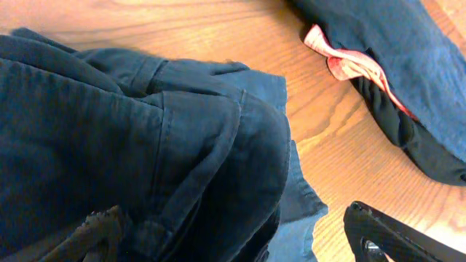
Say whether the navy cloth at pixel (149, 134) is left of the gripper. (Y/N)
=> Y
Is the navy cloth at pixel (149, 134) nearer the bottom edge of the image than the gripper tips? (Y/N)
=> N
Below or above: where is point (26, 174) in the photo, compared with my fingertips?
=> above
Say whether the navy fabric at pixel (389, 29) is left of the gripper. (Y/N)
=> N
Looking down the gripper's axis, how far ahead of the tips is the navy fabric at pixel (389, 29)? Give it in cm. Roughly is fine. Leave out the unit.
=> 28
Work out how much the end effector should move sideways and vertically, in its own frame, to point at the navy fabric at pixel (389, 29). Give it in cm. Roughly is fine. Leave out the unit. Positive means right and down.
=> 21, -6
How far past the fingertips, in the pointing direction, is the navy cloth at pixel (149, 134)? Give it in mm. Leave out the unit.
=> 65
